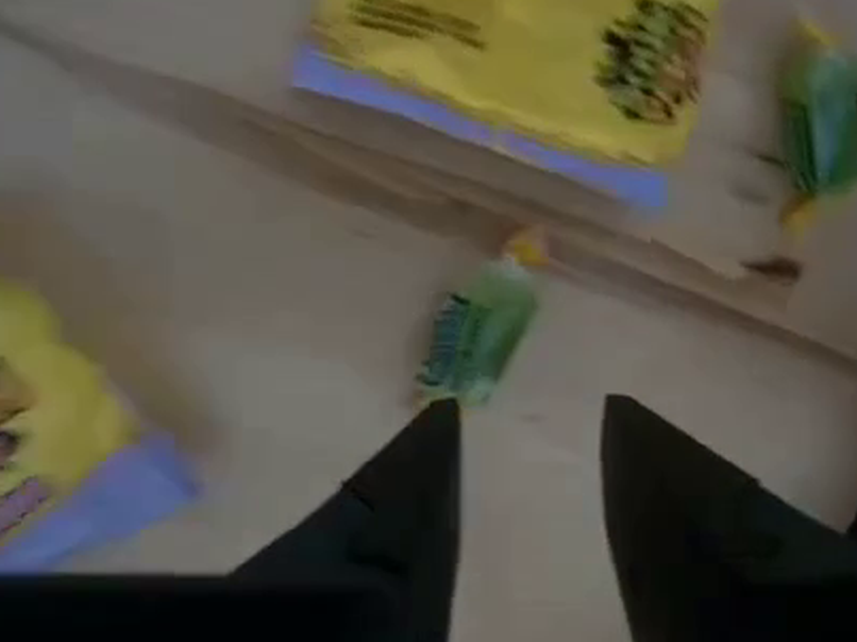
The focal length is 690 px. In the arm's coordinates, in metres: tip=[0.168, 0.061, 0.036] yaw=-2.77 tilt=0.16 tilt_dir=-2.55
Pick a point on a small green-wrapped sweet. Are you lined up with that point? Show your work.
Small green-wrapped sweet: pixel (479, 328)
Spot straight below the gripper: (469, 324)
Gap right in the image ≈ 0.003 m
Gap up in the image ≈ -0.001 m
Image right, in the arm's axes = (cos(yaw), sin(yaw)) = (cos(-2.77), sin(-2.77)) = (-0.932, -0.363)
Image up, in the arm's axes = (-sin(yaw), cos(yaw)) = (0.363, -0.932)
Move = gap right × image right + gap up × image up = 0.003 × (-0.932, -0.363) + (-0.001) × (0.363, -0.932) = (-0.003, 0.000) m
Goal = tip + move = (0.168, 0.061) + (-0.003, 0.000) = (0.165, 0.061) m
Length of the move = √((-0.003)² + 0.000²) = 0.003 m
Lined up (within 0.02 m)? 0.003 < 0.02, so yes
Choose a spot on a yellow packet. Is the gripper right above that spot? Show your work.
Yellow packet: pixel (511, 24)
Spot straight below the gripper: (469, 324)
Gap right in the image ≈ 0.007 m
Gap up in the image ≈ 0.060 m
Image right, in the arm's axes = (cos(yaw), sin(yaw)) = (cos(-2.77), sin(-2.77)) = (-0.932, -0.363)
Image up, in the arm's axes = (-sin(yaw), cos(yaw)) = (0.363, -0.932)
Move = gap right × image right + gap up × image up = 0.007 × (-0.932, -0.363) + 0.060 × (0.363, -0.932) = (0.015, -0.058) m
Goal = tip + move = (0.168, 0.061) + (0.015, -0.058) = (0.183, 0.003) m
Length of the move = √(0.015² + (-0.058)²) = 0.060 m
Lined up (within 0.02 m)? 0.060 ≥ 0.02, so no
